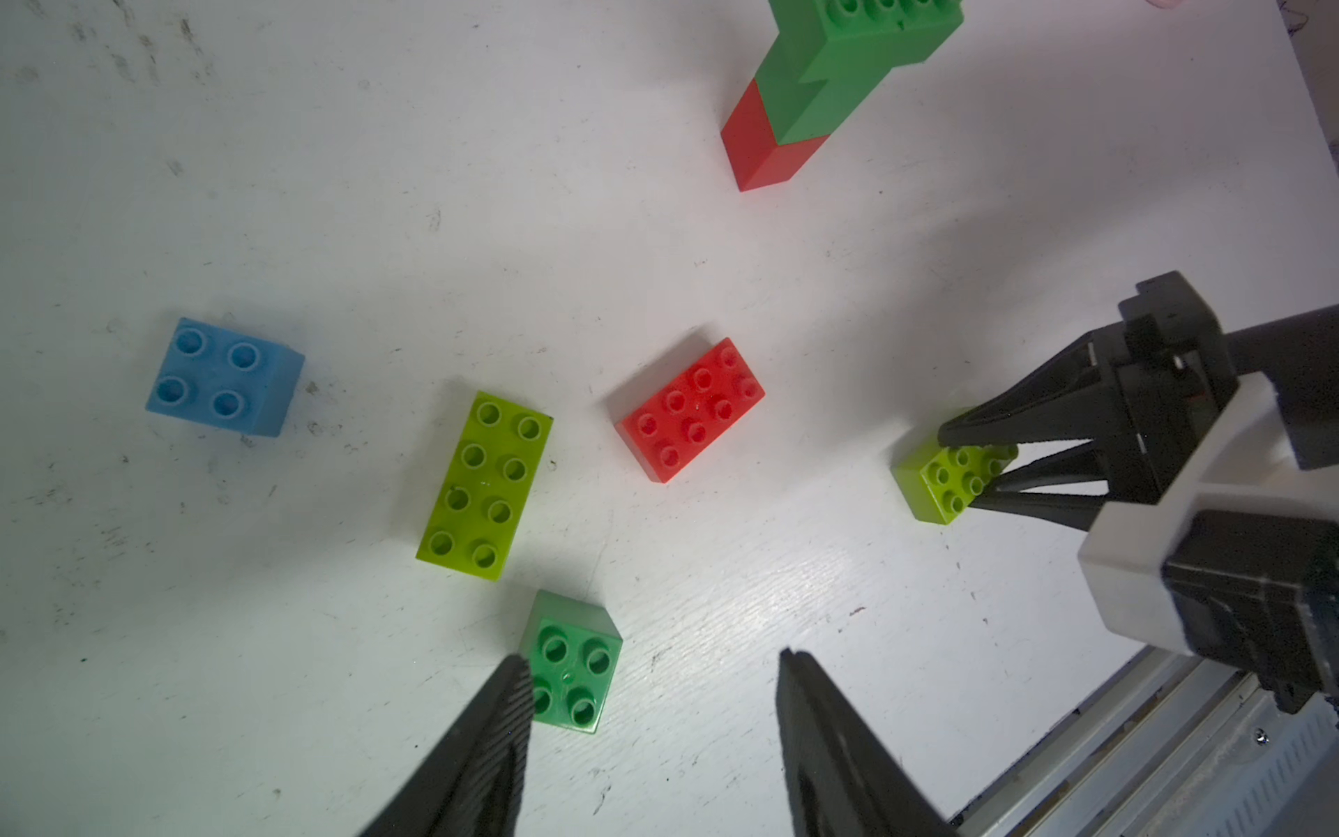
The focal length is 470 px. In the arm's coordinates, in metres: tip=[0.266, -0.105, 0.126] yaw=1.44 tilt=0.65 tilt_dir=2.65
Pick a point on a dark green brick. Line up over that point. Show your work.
Dark green brick: pixel (572, 665)
Going straight down, the gripper lands at: (594, 570)
Offset right in the image ≈ -0.012 m
Offset up in the image ≈ -0.023 m
Image right, in the arm's axes = (cos(yaw), sin(yaw)) = (cos(1.44), sin(1.44)) = (0.130, 0.991)
Image up, in the arm's axes = (-sin(yaw), cos(yaw)) = (-0.991, 0.130)
Move = offset right × image right + offset up × image up = -0.012 × (0.130, 0.991) + (-0.023) × (-0.991, 0.130) = (0.021, -0.015) m
Goal = tip + move = (0.266, -0.105) + (0.021, -0.015) = (0.287, -0.120) m
Length of the move = √(0.021² + (-0.015)²) = 0.026 m
Already lined up (within 0.02 m)? 0.026 ≥ 0.02, so no
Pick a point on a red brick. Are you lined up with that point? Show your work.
Red brick: pixel (690, 410)
Going straight down, the gripper lands at: (594, 570)
Offset right in the image ≈ 0.039 m
Offset up in the image ≈ 0.066 m
Image right, in the arm's axes = (cos(yaw), sin(yaw)) = (cos(1.44), sin(1.44)) = (0.130, 0.991)
Image up, in the arm's axes = (-sin(yaw), cos(yaw)) = (-0.991, 0.130)
Move = offset right × image right + offset up × image up = 0.039 × (0.130, 0.991) + 0.066 × (-0.991, 0.130) = (-0.060, 0.047) m
Goal = tip + move = (0.266, -0.105) + (-0.060, 0.047) = (0.206, -0.058) m
Length of the move = √((-0.060)² + 0.047²) = 0.076 m
Lined up (within 0.02 m)? 0.076 ≥ 0.02, so no
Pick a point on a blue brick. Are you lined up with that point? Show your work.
Blue brick: pixel (226, 376)
Going straight down, the gripper lands at: (594, 570)
Offset right in the image ≈ -0.130 m
Offset up in the image ≈ 0.072 m
Image right, in the arm's axes = (cos(yaw), sin(yaw)) = (cos(1.44), sin(1.44)) = (0.130, 0.991)
Image up, in the arm's axes = (-sin(yaw), cos(yaw)) = (-0.991, 0.130)
Move = offset right × image right + offset up × image up = -0.130 × (0.130, 0.991) + 0.072 × (-0.991, 0.130) = (-0.088, -0.119) m
Goal = tip + move = (0.266, -0.105) + (-0.088, -0.119) = (0.178, -0.224) m
Length of the move = √((-0.088)² + (-0.119)²) = 0.148 m
Lined up (within 0.02 m)? 0.148 ≥ 0.02, so no
